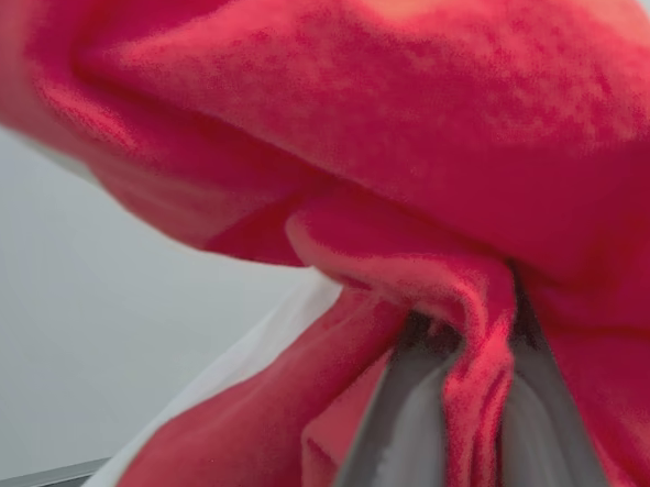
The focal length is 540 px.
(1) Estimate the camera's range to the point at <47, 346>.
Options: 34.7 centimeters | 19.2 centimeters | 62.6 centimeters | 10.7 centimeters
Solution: 62.6 centimeters
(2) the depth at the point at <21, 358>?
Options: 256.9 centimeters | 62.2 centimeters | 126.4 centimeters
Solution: 62.2 centimeters
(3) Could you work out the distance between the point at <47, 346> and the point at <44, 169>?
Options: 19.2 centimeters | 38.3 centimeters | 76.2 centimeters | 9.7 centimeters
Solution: 19.2 centimeters
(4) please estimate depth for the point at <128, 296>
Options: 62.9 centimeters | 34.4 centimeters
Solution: 62.9 centimeters
